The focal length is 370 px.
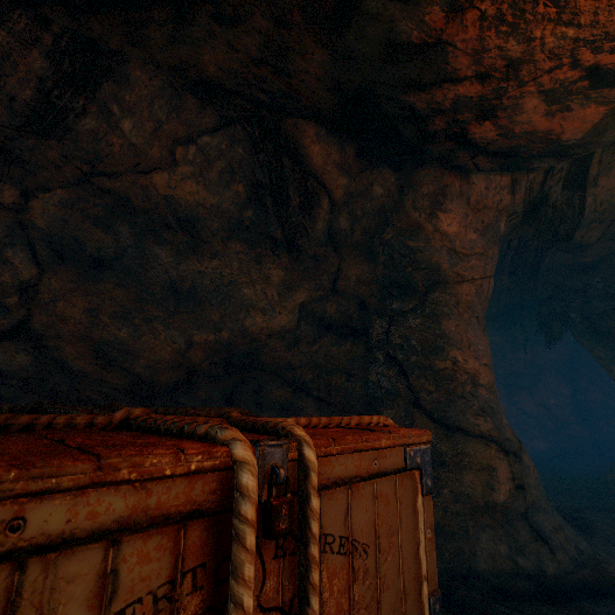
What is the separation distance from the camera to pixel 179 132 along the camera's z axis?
4271 mm

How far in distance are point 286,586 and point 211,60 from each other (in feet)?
14.4

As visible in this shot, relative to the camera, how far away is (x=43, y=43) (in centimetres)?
324

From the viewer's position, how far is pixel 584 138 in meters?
4.42

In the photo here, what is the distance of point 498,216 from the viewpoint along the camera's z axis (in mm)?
5626

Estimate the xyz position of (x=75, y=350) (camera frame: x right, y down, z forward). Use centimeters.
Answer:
(-257, 47, 401)

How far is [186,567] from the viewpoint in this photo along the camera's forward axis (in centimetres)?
88

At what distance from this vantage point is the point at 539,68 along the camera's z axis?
3.41 meters

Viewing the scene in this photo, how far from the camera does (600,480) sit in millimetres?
9157

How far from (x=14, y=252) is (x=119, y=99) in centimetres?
199

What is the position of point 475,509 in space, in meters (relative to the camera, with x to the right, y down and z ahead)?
(1.97, 2.37, 4.62)

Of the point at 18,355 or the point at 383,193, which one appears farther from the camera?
the point at 383,193

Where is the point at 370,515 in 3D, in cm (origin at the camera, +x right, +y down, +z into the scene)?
(23, 76, 142)

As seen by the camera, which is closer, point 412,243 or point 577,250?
point 412,243

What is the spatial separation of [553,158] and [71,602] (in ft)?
19.4

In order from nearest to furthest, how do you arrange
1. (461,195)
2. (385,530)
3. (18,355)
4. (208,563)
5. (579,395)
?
(208,563), (385,530), (18,355), (461,195), (579,395)

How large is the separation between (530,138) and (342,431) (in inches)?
176

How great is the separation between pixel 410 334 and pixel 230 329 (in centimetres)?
255

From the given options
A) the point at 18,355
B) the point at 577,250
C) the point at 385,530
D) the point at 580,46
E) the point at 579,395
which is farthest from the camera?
the point at 579,395

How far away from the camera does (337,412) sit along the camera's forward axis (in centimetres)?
556

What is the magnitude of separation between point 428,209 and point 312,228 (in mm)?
1633

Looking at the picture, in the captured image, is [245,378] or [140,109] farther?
[245,378]

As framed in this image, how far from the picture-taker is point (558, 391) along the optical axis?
14507 mm
